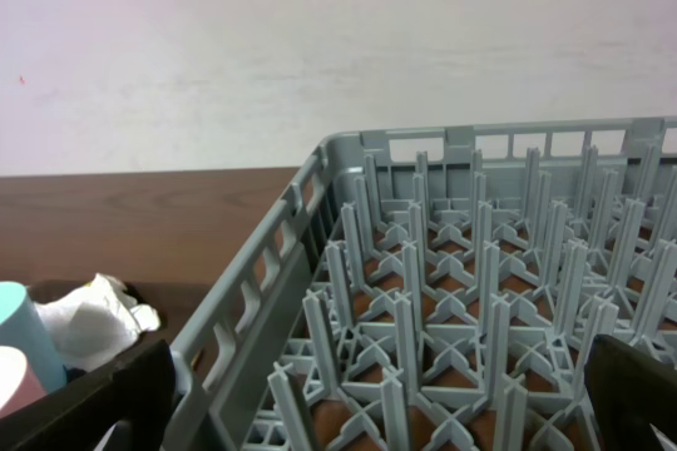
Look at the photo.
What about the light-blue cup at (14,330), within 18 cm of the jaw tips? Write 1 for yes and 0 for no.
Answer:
0
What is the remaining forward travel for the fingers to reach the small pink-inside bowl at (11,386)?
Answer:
Looks like 7.9 cm.
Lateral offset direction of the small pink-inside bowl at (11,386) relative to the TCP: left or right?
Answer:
I'd say left.
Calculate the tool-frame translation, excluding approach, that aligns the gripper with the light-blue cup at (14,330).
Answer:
The gripper should go 23.3 cm to the left and 9.7 cm down.
